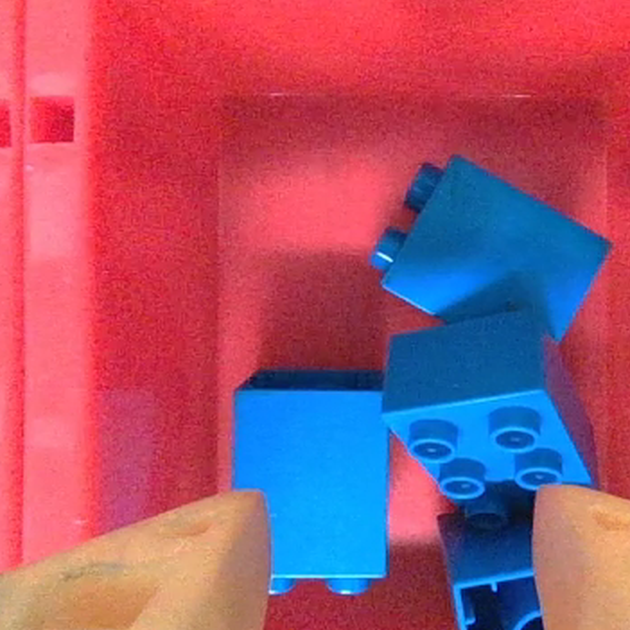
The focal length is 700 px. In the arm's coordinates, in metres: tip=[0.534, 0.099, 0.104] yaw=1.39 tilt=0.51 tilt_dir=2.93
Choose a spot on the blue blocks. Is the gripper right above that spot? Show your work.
Blue blocks: pixel (490, 246)
Spot straight below the gripper: (397, 455)
Offset right in the picture ≈ 0.020 m
Offset up in the picture ≈ 0.040 m
Picture right, in the arm's axes = (cos(yaw), sin(yaw)) = (cos(1.39), sin(1.39)) = (0.180, 0.984)
Picture up, in the arm's axes = (-sin(yaw), cos(yaw)) = (-0.984, 0.180)
Move = offset right × picture right + offset up × picture up = 0.020 × (0.180, 0.984) + 0.040 × (-0.984, 0.180) = (-0.036, 0.027) m
Target = tip + move = (0.534, 0.099) + (-0.036, 0.027) = (0.498, 0.126) m
Distance to move = √((-0.036)² + 0.027²) = 0.045 m
Lined up (within 0.02 m)? 0.045 ≥ 0.02, so no
